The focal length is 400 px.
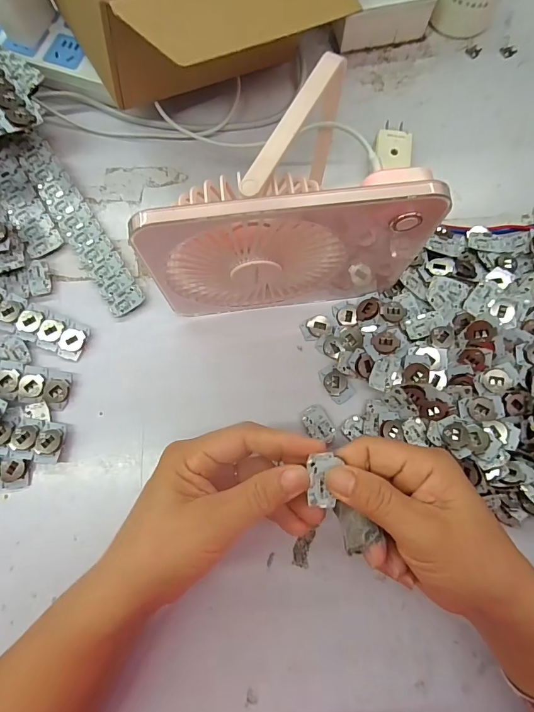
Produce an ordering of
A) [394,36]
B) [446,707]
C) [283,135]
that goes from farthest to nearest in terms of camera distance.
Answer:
[394,36] → [446,707] → [283,135]

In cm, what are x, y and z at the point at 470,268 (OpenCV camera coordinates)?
(16.8, -7.2, 32.7)

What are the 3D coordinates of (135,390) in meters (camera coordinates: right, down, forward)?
(-0.105, 0.028, 0.316)

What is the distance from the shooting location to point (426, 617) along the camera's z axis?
277mm

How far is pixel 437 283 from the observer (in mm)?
322

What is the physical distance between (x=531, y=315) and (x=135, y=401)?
31.8 cm

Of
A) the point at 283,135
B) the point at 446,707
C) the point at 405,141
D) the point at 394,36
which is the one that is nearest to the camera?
the point at 283,135

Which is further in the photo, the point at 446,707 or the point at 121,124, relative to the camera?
the point at 121,124

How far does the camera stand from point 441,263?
32.7cm

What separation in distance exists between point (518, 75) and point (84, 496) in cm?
54.5

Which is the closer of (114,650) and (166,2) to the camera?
(114,650)

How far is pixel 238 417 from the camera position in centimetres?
31.5

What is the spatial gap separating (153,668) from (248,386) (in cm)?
20.4

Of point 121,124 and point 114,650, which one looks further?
point 121,124

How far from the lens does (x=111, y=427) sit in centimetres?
30.9

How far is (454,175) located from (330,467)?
29.7cm

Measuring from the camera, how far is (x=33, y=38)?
356 mm

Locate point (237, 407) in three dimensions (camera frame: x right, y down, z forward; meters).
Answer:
(-0.024, 0.042, 0.317)

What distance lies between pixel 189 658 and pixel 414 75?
1.747 ft

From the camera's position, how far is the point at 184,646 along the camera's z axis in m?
0.274

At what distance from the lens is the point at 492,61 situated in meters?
0.390

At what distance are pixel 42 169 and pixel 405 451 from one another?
375 mm

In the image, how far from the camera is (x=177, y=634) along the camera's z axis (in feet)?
0.904
